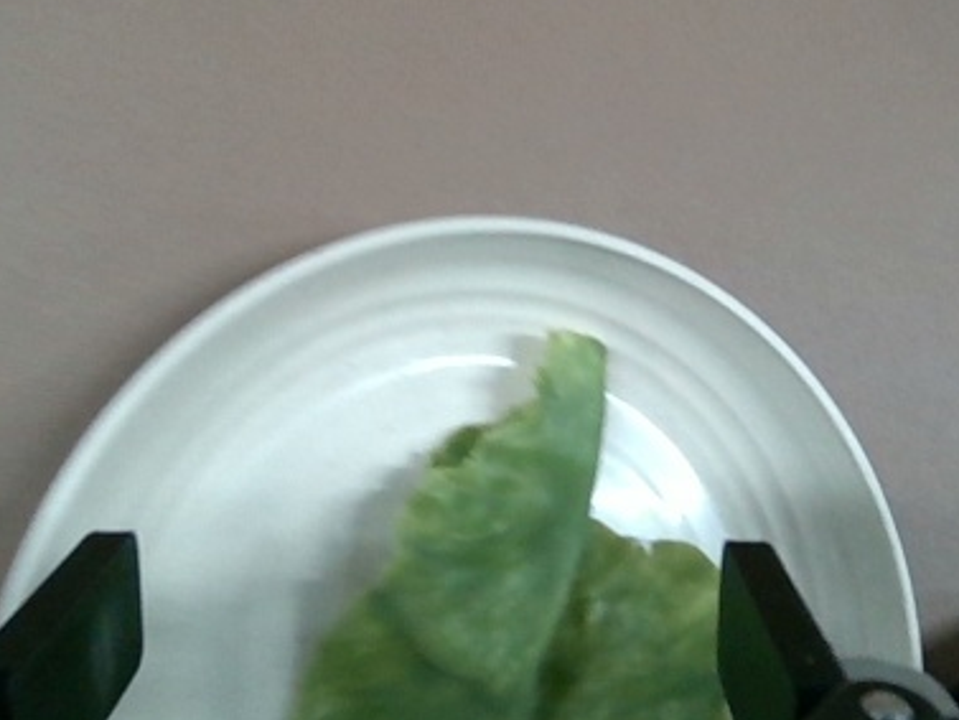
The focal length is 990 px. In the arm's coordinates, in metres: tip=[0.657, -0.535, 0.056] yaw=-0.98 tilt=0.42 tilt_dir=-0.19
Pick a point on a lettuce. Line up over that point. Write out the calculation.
Lettuce: at (525, 627)
Where the gripper would land: (390, 559)
Offset right in the image ≈ 0.026 m
Offset up in the image ≈ -0.013 m
Image right, in the arm's axes = (cos(yaw), sin(yaw)) = (cos(-0.98), sin(-0.98)) = (0.557, -0.830)
Image up, in the arm's axes = (-sin(yaw), cos(yaw)) = (0.830, 0.557)
Move = offset right × image right + offset up × image up = 0.026 × (0.557, -0.830) + (-0.013) × (0.830, 0.557) = (0.004, -0.029) m
New position = tip + move = (0.657, -0.535) + (0.004, -0.029) = (0.661, -0.564) m
Distance to move = √(0.004² + (-0.029)²) = 0.029 m
Lined up to begin with (within 0.02 m)? 0.029 ≥ 0.02, so no
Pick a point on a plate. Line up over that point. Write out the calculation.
Plate: at (258, 408)
Where the gripper would land: (390, 559)
Offset right in the image ≈ -0.026 m
Offset up in the image ≈ 0.031 m
Image right, in the arm's axes = (cos(yaw), sin(yaw)) = (cos(-0.98), sin(-0.98)) = (0.557, -0.830)
Image up, in the arm's axes = (-sin(yaw), cos(yaw)) = (0.830, 0.557)
Move = offset right × image right + offset up × image up = -0.026 × (0.557, -0.830) + 0.031 × (0.830, 0.557) = (0.011, 0.039) m
New position = tip + move = (0.657, -0.535) + (0.011, 0.039) = (0.668, -0.496) m
Distance to move = √(0.011² + 0.039²) = 0.041 m
Lined up to begin with (within 0.02 m)? 0.041 ≥ 0.02, so no
